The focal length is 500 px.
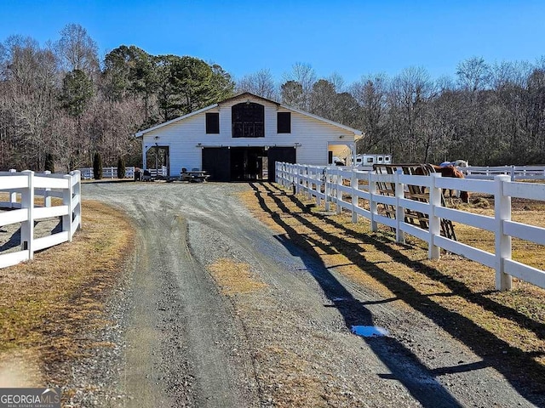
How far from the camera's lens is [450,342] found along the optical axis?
411 cm

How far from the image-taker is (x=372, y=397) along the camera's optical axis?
10.3ft

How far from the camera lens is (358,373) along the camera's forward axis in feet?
11.5

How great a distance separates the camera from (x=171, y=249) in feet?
27.1

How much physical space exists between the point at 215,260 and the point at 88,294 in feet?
7.39

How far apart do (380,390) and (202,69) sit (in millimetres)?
47626

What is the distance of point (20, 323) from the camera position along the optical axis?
14.3 feet

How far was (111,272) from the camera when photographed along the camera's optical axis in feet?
21.5

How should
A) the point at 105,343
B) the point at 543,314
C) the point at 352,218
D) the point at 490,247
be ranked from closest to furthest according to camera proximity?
1. the point at 105,343
2. the point at 543,314
3. the point at 490,247
4. the point at 352,218

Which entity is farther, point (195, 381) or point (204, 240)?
point (204, 240)

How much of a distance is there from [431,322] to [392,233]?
17.7ft

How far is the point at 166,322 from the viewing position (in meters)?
4.55

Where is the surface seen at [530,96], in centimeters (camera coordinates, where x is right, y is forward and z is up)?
(2722, 5316, 1138)

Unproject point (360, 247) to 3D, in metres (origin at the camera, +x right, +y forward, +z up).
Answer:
(1.48, 8.45, -0.74)

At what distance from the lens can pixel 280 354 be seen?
3.78 metres

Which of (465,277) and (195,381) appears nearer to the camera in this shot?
(195,381)

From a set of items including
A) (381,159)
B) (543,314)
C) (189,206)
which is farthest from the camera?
(381,159)

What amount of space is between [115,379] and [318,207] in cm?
1171

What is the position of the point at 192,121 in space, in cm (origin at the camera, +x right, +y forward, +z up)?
(-523, 3272, 540)

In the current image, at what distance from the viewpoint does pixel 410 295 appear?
556 centimetres

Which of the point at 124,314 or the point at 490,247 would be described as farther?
the point at 490,247

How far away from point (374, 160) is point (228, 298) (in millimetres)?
44784

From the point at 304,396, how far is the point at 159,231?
25.0ft
